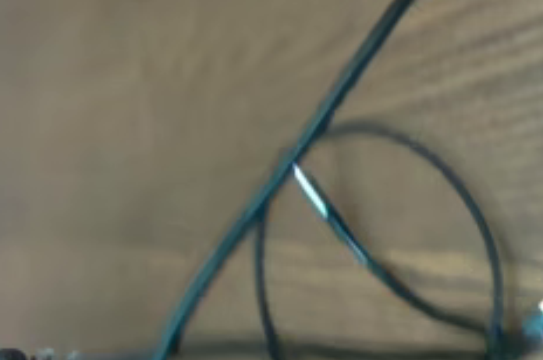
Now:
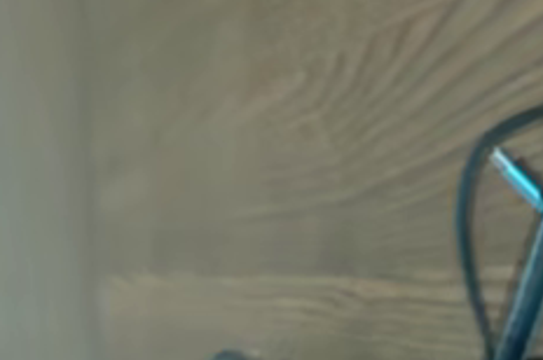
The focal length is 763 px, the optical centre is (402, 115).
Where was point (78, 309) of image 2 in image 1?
out of view
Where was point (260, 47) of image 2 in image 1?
[100, 42]
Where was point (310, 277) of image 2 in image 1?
[103, 248]
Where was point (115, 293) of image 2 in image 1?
out of view
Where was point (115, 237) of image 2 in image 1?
out of view
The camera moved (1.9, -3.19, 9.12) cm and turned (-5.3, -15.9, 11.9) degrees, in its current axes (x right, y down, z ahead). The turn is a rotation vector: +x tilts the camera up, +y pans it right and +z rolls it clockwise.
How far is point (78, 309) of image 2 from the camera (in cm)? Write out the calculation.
Same point in image 1: out of view, so can't triangulate
Depth ≈ 80.5 cm
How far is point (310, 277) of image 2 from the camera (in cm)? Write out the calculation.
Same point in image 1: (103, 248)
Lens distortion: small
Corrected for the turn = (103, 248) rotated by (5.3, 15.9, -11.9) degrees = (353, 204)
Shift in y = 204 - 277 = -73 px
Pixels from centre = 204 - 115 = 89 px
Depth = (focal length × move down - pixels from centre × move ahead) / shift = (763 × (-3.19) - 89 × 9.12) / (-73) = (-2433.97 - 811.68) / (-73) = -3245.65 / (-73) = 44.5 cm
